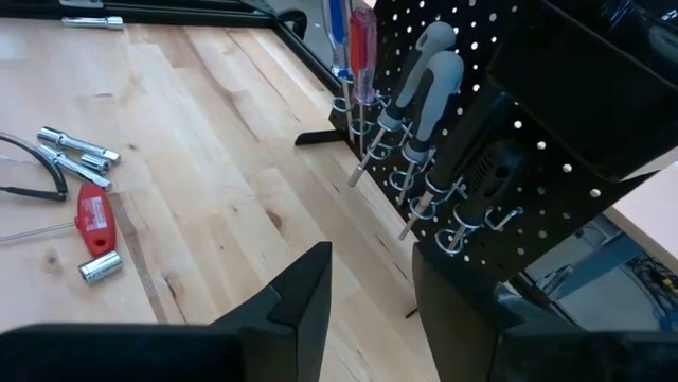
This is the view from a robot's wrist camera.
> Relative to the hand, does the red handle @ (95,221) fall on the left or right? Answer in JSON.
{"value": "left"}
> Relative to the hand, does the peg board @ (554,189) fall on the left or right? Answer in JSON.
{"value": "right"}
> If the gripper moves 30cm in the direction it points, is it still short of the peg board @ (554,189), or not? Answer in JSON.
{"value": false}
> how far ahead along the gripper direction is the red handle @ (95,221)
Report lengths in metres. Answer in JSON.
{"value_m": 0.161}
